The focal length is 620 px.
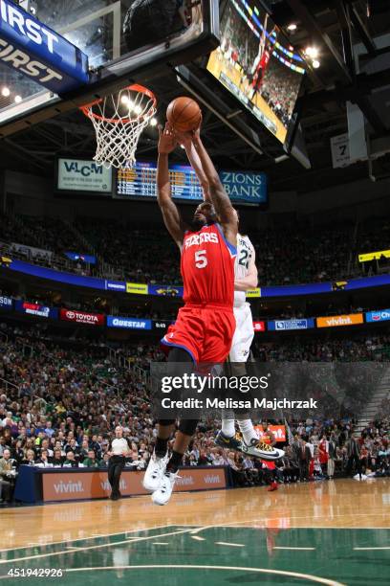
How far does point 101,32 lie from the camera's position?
600 centimetres

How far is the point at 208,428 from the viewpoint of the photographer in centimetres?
2155

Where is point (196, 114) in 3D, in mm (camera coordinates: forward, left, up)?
(3525, -8, 1020)

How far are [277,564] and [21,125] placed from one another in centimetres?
479

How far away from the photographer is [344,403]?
29688 mm

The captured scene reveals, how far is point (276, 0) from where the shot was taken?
745 cm

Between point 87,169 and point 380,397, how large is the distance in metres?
17.3

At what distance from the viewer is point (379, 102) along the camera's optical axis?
25.9 feet

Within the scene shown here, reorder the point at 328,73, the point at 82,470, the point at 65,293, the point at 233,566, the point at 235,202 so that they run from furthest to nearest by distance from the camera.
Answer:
the point at 65,293 > the point at 235,202 > the point at 82,470 > the point at 328,73 > the point at 233,566

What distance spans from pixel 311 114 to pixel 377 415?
1390cm

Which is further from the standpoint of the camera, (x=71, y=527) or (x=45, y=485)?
(x=45, y=485)

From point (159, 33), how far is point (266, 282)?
99.8 ft

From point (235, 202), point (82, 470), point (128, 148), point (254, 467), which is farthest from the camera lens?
point (235, 202)

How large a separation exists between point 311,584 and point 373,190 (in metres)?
35.4

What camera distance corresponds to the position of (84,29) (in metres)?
6.02

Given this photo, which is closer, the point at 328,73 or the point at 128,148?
the point at 328,73

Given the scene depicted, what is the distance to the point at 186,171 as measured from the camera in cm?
2388

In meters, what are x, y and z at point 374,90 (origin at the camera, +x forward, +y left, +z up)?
(7.79, -2.27, 2.56)

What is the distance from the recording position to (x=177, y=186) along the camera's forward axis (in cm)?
2372

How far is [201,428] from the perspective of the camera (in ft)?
66.2

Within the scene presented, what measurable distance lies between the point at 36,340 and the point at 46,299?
5029 millimetres

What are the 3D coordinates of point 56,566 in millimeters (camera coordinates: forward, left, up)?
(5293, 1186, -2344)

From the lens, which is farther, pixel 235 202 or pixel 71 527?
pixel 235 202
